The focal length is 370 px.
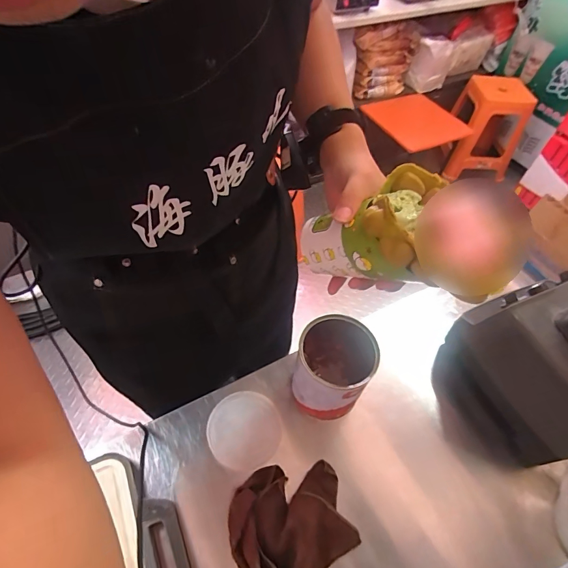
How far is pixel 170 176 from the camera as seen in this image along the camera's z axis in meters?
0.258

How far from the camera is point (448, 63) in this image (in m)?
1.939

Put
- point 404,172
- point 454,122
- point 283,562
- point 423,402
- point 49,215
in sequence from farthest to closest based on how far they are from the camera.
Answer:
point 454,122 → point 423,402 → point 283,562 → point 404,172 → point 49,215

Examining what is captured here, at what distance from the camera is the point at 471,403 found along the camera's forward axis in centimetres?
56.8

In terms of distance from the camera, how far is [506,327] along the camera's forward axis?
472 mm

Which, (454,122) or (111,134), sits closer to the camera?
(111,134)

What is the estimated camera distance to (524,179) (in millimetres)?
1966

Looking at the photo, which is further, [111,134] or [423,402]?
[423,402]

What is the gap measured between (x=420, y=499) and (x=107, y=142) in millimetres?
901

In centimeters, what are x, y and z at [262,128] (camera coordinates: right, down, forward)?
(-1.7, -12.2, 28.9)

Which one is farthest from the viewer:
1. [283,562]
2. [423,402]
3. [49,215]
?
[423,402]

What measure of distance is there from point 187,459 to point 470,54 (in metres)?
2.304

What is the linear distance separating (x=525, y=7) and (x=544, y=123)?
563 millimetres

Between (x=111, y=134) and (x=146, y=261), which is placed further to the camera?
(x=146, y=261)

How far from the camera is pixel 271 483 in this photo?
0.453m

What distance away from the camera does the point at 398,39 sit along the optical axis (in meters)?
1.728

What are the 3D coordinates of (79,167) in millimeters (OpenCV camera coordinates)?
(-120, -68, 216)

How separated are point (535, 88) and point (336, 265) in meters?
2.346

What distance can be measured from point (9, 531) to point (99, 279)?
0.246 meters

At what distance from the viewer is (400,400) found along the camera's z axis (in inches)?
38.52

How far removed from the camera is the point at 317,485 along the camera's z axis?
465mm

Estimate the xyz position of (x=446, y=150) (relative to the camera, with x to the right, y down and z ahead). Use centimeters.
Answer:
(94.7, -78.0, 214.5)

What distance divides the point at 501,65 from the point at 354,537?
2.511 metres
